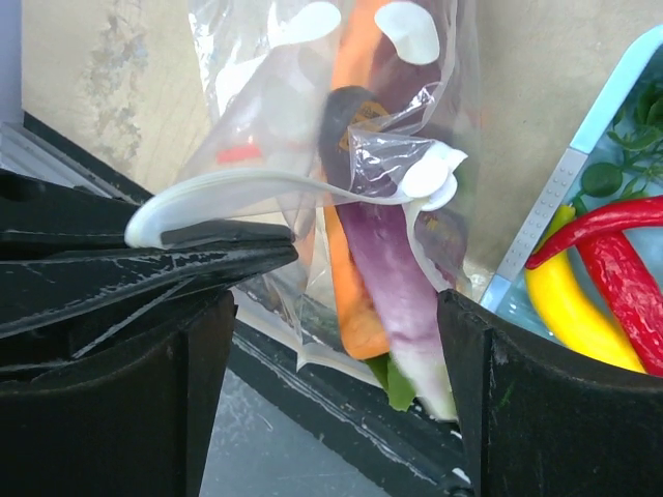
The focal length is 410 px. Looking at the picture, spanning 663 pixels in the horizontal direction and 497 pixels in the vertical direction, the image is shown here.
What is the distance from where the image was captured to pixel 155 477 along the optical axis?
0.282 ft

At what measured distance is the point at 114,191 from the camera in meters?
0.53

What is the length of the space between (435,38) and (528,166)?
17.3 cm

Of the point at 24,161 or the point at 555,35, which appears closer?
the point at 555,35

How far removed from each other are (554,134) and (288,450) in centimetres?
42.5

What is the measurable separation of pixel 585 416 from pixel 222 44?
428 millimetres

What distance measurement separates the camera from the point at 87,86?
1.650 ft

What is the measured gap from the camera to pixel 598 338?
0.863ft

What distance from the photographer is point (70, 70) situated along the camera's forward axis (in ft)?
1.68

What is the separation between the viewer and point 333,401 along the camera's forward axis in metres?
0.43

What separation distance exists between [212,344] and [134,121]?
0.45 m

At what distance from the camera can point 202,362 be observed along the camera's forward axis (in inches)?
4.48

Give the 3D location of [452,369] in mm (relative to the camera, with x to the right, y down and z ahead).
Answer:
(37, 37, 132)

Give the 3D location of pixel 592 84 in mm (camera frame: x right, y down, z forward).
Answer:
(166, -111, 264)

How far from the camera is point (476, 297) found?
33.5cm

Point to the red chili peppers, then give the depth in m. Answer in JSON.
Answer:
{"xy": [622, 280], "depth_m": 0.247}

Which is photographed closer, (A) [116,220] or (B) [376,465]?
(A) [116,220]

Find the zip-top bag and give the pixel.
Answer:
[269,104]

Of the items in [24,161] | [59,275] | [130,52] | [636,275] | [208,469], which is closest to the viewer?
[59,275]
